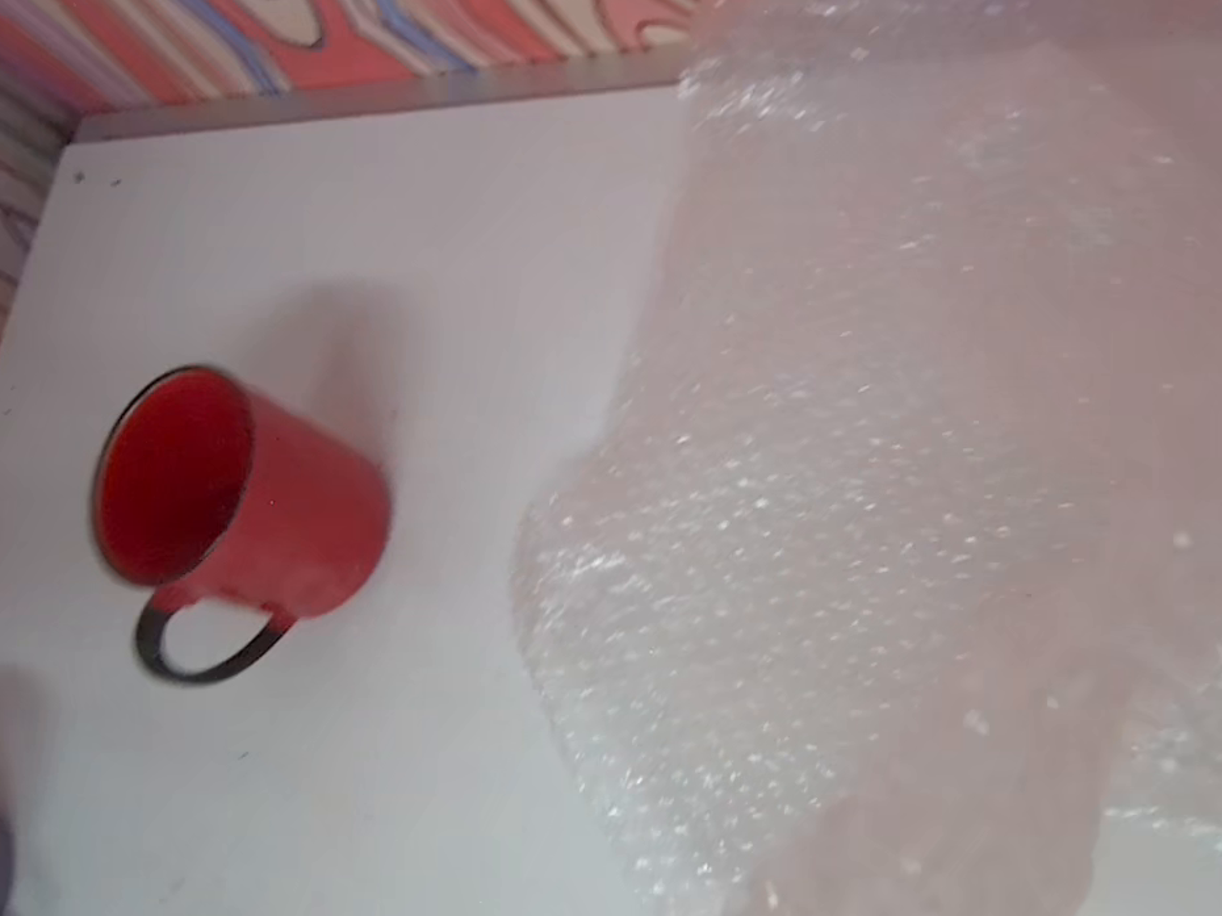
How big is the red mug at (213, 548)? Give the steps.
True size ≈ 13.3 cm
Edge pixels: (143, 666), (294, 414)
Size in pixels = sqrt((294 - 143)^2 + (666 - 414)^2) = 294 px
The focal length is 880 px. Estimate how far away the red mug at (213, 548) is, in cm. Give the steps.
Depth = focal length * true size / size in pixels = 880 * 13.3 / 294 = 39.8 cm
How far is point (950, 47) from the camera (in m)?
0.371
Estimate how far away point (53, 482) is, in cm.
50.8
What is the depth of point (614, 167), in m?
0.430
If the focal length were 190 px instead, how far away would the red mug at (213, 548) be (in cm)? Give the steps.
Depth = focal length * true size / size in pixels = 190 * 13.3 / 294 = 8.6 cm
